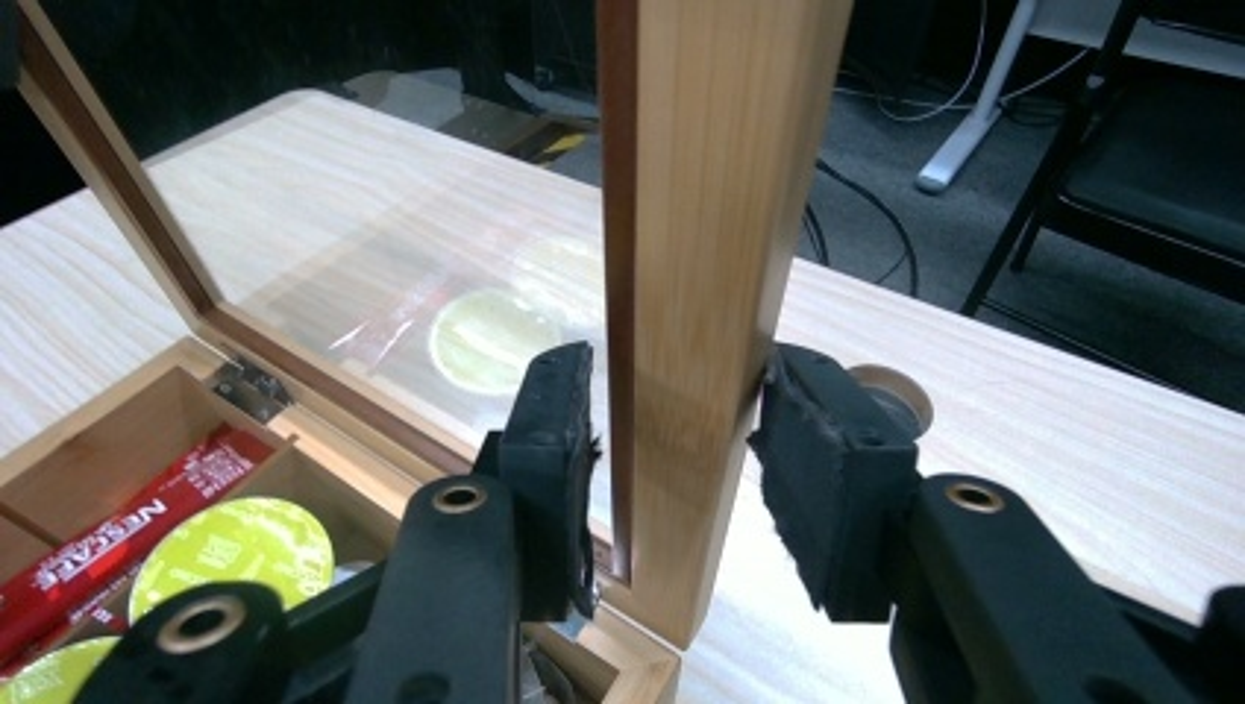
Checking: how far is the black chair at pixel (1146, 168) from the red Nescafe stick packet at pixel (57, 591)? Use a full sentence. distance from the black chair at pixel (1146, 168) to the red Nescafe stick packet at pixel (57, 591) is roughly 111.3 cm
